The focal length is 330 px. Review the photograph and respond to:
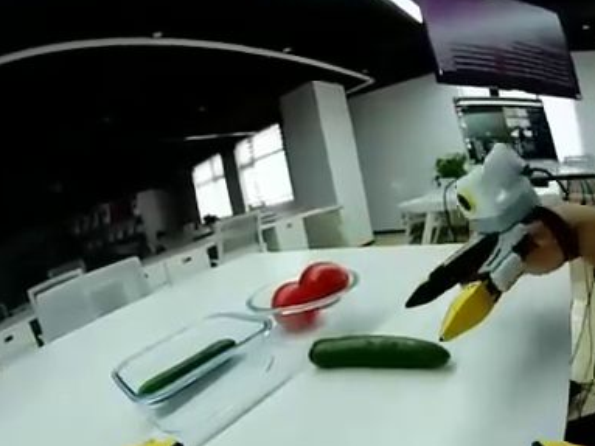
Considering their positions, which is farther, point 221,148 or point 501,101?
point 221,148

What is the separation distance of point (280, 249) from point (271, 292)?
2.698m

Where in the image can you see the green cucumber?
(188, 365)

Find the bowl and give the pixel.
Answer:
[264,306]

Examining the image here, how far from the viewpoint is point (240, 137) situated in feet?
16.898

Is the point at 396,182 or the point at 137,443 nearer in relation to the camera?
the point at 137,443

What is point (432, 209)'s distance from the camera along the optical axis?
210.1 centimetres

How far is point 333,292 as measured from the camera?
17.12 inches

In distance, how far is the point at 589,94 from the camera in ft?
8.769

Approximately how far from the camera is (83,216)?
3.230 metres

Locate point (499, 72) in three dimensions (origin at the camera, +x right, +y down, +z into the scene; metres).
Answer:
(0.532, -0.458, 0.725)

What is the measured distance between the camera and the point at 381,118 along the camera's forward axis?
15.717ft

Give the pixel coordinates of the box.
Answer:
[159, 381]

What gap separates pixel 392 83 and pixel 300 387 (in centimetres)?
503.7

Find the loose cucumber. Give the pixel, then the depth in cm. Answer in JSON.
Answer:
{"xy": [379, 353], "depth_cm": 31.2}

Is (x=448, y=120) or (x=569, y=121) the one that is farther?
(x=448, y=120)

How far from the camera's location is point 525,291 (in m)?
0.391

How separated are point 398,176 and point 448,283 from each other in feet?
15.413

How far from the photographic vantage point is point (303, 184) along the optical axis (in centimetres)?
464.0

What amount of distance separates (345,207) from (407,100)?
189.9 centimetres

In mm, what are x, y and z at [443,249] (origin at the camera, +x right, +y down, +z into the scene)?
(357, 58, 746)
